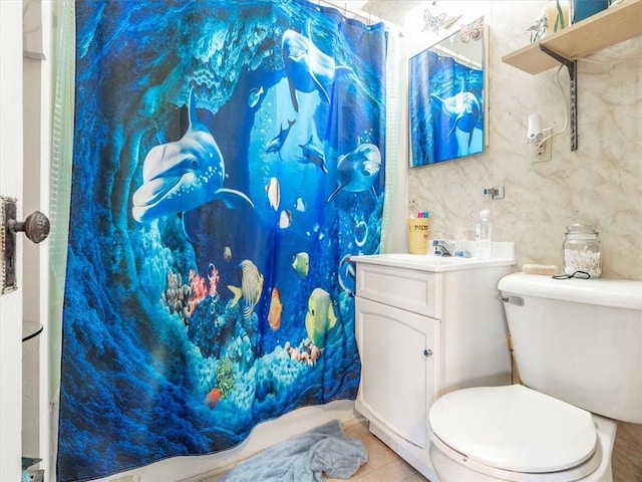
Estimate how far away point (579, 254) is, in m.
1.064
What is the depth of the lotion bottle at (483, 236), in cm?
137.8
